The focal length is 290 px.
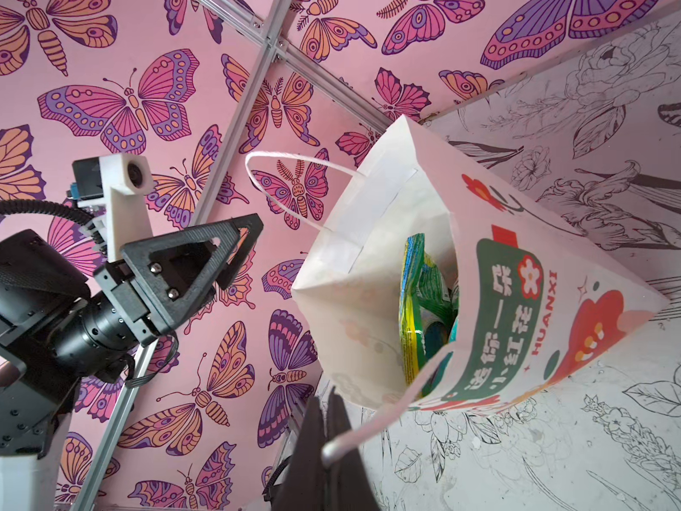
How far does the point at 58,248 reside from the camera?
0.52 m

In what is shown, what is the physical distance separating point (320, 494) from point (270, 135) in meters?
0.71

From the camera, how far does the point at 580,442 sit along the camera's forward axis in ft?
0.97

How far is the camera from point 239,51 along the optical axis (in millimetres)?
631

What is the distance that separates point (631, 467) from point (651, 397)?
2.31 inches

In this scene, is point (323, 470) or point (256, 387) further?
point (256, 387)

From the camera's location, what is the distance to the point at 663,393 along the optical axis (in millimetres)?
266

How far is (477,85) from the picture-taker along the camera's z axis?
59.4 cm

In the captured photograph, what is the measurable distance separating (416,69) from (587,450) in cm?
62.9

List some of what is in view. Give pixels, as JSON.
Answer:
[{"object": "cord handle", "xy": [368, 431]}]

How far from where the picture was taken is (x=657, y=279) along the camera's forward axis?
291mm

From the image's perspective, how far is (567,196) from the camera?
0.38 metres

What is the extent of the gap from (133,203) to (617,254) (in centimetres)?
47.6

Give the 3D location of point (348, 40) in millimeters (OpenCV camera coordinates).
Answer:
(15, -422, 596)

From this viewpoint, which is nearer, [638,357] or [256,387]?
[638,357]

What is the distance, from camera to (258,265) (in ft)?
2.25

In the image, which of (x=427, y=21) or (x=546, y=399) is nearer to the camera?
(x=546, y=399)

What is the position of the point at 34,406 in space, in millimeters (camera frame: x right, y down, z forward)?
(-243, 112, 215)
